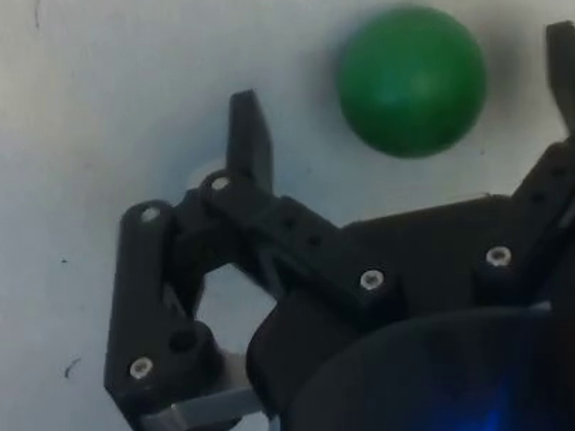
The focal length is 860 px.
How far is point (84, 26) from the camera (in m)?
0.260
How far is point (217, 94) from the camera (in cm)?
27.8
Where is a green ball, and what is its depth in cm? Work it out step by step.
Pixel: (411, 75)
Edges: (345, 116), (479, 48)
Size in the image = √((479 − 345)² + (116 − 48)²) = 150 px
True size ≈ 4.2 cm
Distance from the camera = focal length × true size / size in the image = 860 × 4.2 / 150 = 24.1 cm
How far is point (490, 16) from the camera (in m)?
0.264
